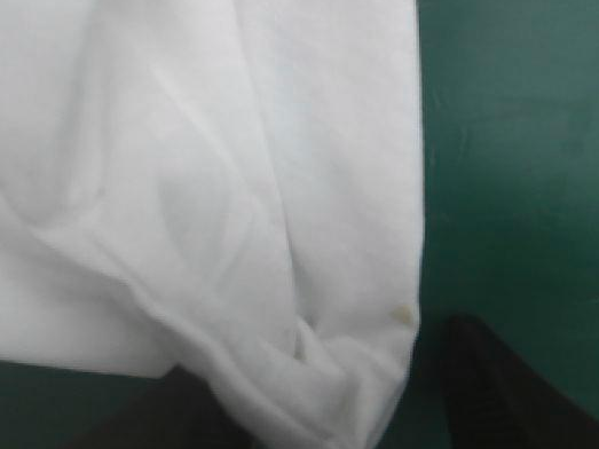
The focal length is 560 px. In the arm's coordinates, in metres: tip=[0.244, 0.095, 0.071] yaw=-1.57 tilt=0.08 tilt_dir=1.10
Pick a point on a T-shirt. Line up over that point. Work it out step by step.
T-shirt: pixel (155, 128)
Where the gripper would land: (353, 353)
Offset right in the picture ≈ -0.035 m
Offset up in the picture ≈ 0.050 m
Picture right, in the arm's axes = (cos(yaw), sin(yaw)) = (cos(-1.57), sin(-1.57)) = (0.001, -1.000)
Picture up, in the arm's axes = (-sin(yaw), cos(yaw)) = (1.000, 0.001)
Move = offset right · picture right + offset up · picture up = -0.035 · (0.001, -1.000) + 0.050 · (1.000, 0.001) = (0.050, 0.035) m
New position = tip + move = (0.244, 0.095) + (0.050, 0.035) = (0.294, 0.130) m
Distance to move = √(0.050² + 0.035²) = 0.061 m
Already lined up (within 0.02 m)? 0.061 ≥ 0.02, so no
